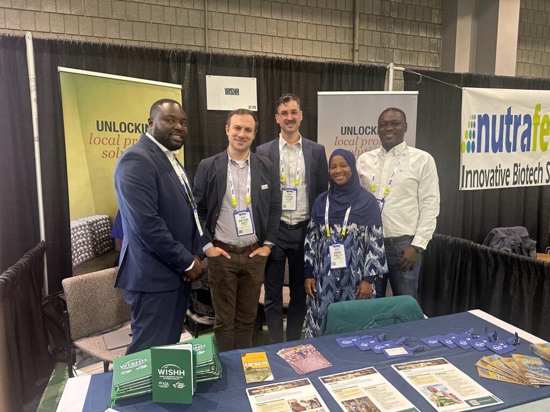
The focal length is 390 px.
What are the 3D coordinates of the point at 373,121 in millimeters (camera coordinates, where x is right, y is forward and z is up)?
(917, 3623, 792)

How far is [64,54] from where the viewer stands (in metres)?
3.02

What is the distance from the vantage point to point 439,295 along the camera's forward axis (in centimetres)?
360

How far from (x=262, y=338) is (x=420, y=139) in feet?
9.04

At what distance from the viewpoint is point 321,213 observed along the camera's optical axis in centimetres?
226

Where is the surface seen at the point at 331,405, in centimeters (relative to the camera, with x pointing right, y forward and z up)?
(17, 118, -61)

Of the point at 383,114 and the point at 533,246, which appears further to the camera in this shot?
the point at 533,246

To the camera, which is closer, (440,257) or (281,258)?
(281,258)

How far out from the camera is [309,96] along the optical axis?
3832mm

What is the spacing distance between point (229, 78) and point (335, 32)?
2.36 metres

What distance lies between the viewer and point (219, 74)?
11.5 feet

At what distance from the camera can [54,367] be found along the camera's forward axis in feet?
9.32

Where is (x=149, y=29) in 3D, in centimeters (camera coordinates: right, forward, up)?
(-137, 424, 193)

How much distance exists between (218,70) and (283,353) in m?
2.74

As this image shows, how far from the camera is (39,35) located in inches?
151

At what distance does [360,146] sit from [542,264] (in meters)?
1.72

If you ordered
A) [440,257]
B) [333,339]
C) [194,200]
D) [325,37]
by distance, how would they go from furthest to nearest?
[325,37] > [440,257] > [194,200] > [333,339]

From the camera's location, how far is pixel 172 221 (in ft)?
6.52

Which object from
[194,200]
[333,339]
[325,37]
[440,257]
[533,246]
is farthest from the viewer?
[325,37]

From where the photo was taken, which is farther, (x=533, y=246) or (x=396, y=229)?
(x=533, y=246)

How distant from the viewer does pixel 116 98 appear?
2895 mm

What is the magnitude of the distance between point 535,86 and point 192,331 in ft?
16.1

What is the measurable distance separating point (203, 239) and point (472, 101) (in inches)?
135
